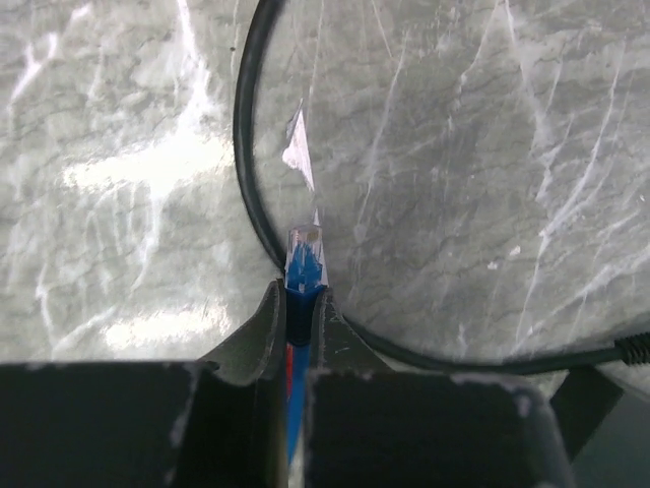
Prompt: how far away is the point at (401, 68) from the point at (57, 131)
I need it in millimetres. Just the number.
Response: 125

Prompt: Does the camera see the point at (350, 471) from a shorter distance than the point at (57, 131)?
Response: yes

Prompt: is the camera less than 200 millimetres away from the point at (620, 151)
Response: yes

Prompt: how far away is the point at (88, 443) from the camera in this shot
I need it in millimetres. Just the number.
Response: 30

Prompt: Find the distance between the point at (610, 364) and the camera. I need it in millimetres. Just the number.
Response: 172

Prompt: How far away does the point at (463, 104) sit from the point where this was shot? I need it in millimetres. Just the number.
Response: 148

